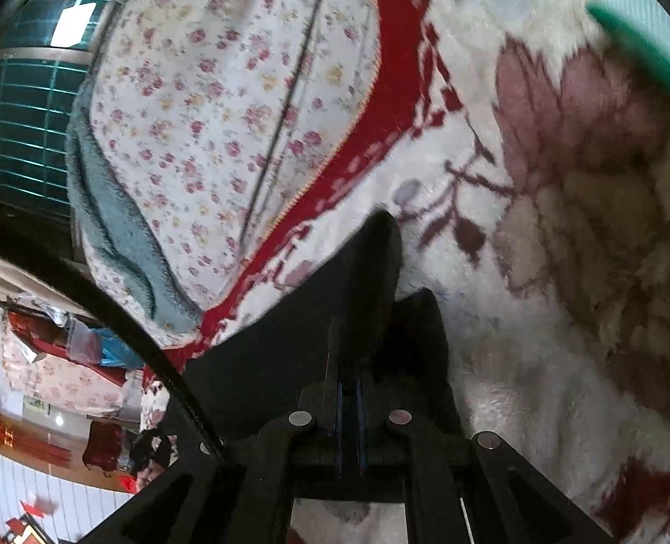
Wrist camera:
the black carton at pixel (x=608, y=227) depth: black carton not found
the surface at (x=363, y=72) or the surface at (x=434, y=199) nearer camera: the surface at (x=434, y=199)
can see the floral quilt: Y
